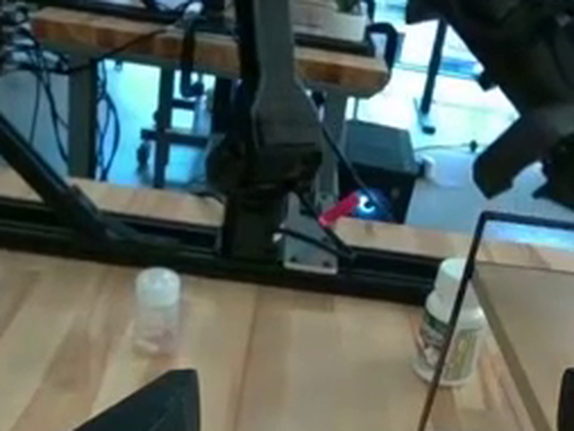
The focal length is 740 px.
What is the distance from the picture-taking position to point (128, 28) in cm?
161.1

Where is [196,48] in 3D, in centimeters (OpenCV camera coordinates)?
(-18.5, -34.2, 157.6)

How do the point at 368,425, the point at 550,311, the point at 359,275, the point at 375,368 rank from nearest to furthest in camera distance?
the point at 550,311 < the point at 368,425 < the point at 375,368 < the point at 359,275

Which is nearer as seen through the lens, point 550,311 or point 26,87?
point 550,311

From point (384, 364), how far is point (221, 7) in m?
1.27

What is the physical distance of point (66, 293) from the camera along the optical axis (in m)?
0.63

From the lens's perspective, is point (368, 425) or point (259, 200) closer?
point (368, 425)

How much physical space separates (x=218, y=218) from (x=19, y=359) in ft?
1.00

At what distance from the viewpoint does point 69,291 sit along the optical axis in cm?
63.4

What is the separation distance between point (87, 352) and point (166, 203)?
292 mm

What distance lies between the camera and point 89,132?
5.670ft

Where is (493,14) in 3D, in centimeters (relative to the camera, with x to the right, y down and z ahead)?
(11.5, -11.0, 41.1)

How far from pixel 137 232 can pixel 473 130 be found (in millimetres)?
3560

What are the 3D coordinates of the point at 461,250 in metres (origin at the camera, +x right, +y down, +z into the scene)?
(0.191, 0.039, 0.794)

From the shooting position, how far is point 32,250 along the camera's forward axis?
686mm

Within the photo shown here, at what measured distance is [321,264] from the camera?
69.3cm

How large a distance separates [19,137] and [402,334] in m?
0.37

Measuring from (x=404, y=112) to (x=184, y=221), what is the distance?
3522 mm

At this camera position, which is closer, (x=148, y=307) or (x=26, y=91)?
(x=148, y=307)

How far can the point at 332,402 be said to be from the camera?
0.54 metres

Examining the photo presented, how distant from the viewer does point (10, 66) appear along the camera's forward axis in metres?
1.72

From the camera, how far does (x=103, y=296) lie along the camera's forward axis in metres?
0.63

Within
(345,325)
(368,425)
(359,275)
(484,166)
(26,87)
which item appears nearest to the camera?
(484,166)
